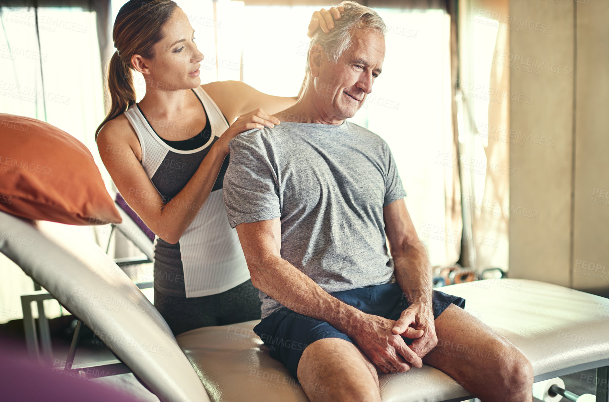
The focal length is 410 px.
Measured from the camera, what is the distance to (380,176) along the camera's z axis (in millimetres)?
1355

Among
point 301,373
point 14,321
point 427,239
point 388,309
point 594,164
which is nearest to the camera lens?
point 301,373

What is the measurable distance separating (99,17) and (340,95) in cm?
284

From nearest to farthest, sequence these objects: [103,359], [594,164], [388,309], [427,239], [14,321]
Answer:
[388,309] → [594,164] → [103,359] → [14,321] → [427,239]

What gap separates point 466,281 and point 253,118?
3.39m

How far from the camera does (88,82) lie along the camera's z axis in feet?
10.8

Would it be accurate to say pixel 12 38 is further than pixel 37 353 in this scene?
Yes

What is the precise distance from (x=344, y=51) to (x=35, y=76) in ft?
9.74

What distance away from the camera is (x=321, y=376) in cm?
88

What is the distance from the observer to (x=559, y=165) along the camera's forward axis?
185 centimetres

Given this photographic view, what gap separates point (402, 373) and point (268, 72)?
3067mm

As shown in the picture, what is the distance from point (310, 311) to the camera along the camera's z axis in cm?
105

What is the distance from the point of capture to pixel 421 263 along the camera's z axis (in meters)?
1.27

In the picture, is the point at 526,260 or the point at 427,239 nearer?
the point at 526,260

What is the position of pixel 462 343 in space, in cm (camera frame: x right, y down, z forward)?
(41, 37, 105)

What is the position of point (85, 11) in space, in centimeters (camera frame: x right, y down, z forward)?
(-175, -151, 324)

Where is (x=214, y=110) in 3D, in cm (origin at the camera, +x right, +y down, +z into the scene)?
(-32, -33, 146)

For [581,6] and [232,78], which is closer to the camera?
[581,6]

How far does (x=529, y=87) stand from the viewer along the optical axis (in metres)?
1.91

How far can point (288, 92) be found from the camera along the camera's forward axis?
366 cm

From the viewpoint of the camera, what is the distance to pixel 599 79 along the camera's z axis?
1719 mm

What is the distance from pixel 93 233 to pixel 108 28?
1.66 m

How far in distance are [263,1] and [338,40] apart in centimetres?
260
